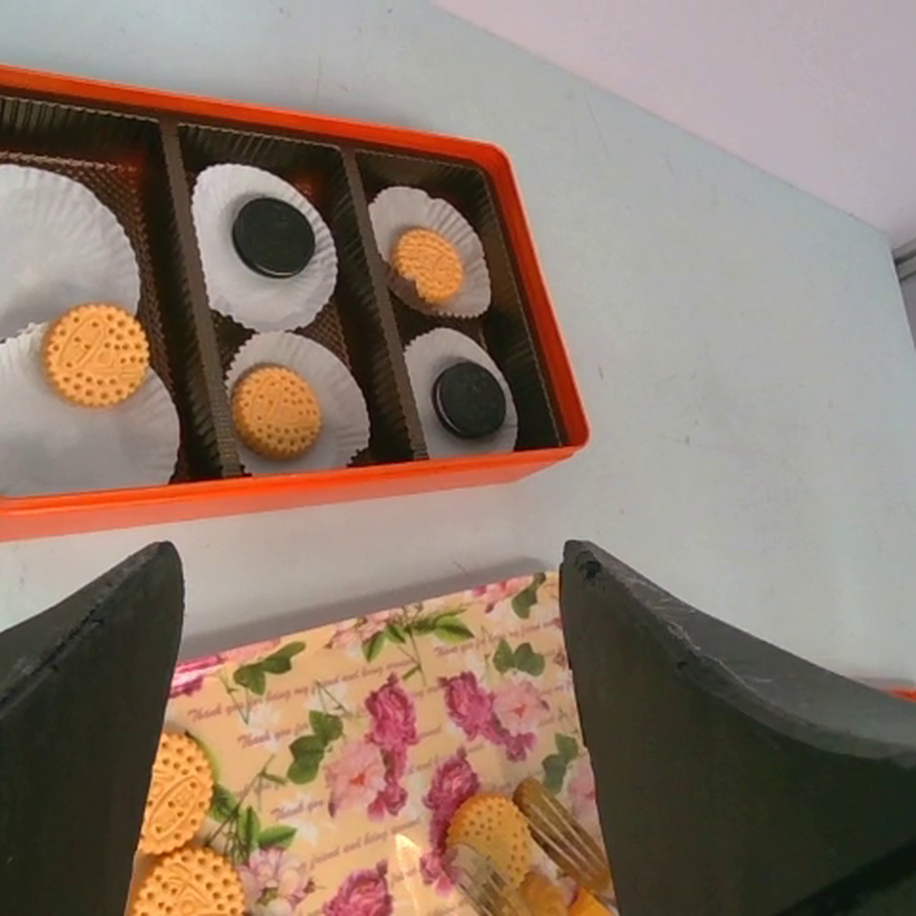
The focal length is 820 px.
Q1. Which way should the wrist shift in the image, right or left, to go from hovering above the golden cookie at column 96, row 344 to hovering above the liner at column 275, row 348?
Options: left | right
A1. right

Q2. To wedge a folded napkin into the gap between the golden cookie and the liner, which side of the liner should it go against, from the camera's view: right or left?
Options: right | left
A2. left

